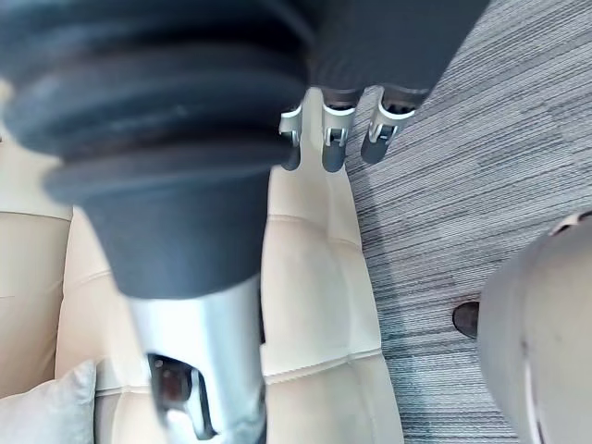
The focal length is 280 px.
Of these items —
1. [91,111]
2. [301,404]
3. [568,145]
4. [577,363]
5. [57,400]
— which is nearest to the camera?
[91,111]

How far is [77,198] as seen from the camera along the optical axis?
5.5cm

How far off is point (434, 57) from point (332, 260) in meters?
0.337

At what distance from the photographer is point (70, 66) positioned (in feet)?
0.144

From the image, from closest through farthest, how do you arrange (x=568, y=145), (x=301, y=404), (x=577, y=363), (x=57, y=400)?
(x=577, y=363) < (x=301, y=404) < (x=57, y=400) < (x=568, y=145)

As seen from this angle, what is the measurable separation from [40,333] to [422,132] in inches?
36.27

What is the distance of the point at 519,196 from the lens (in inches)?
18.86

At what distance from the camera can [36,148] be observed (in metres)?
0.053

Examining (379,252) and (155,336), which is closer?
(155,336)

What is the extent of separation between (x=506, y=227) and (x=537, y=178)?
0.307ft

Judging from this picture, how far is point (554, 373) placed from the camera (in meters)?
0.129

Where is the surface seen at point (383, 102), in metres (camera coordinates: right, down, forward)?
(0.043, -0.059, 0.127)

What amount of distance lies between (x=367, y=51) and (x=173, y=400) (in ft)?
0.317

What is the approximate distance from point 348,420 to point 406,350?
279 millimetres

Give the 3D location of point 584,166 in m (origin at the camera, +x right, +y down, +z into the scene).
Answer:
(0.471, -0.103, 0.435)

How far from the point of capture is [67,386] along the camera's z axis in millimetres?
406

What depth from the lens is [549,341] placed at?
134 millimetres

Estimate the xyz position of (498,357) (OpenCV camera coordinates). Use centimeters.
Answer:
(13.3, 8.0, 17.6)

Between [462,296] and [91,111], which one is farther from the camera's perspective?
[462,296]

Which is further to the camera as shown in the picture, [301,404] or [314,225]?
[314,225]

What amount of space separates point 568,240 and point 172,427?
0.197 m

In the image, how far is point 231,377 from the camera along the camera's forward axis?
0.218 feet

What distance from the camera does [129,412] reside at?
0.385 metres
